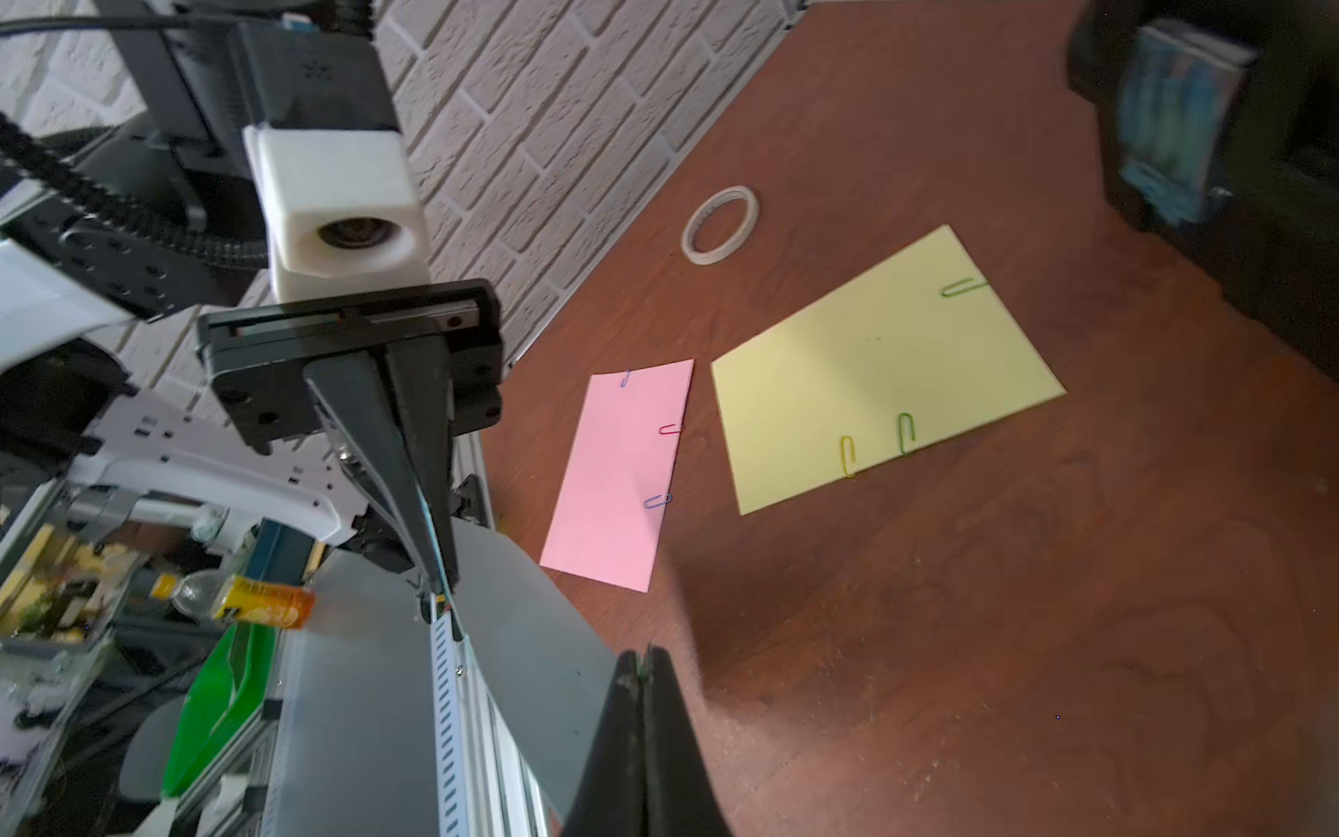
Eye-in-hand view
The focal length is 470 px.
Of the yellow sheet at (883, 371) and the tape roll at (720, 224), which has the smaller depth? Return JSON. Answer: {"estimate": "yellow sheet"}
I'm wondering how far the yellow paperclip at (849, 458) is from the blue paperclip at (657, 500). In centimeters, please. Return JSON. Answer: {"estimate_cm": 17}
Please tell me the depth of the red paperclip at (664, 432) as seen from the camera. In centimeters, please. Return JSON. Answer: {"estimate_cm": 46}
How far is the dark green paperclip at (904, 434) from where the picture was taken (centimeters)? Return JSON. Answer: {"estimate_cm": 31}
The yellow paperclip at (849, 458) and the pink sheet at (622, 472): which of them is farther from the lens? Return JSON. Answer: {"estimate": "pink sheet"}
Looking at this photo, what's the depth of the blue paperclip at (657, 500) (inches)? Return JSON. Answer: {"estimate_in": 17}
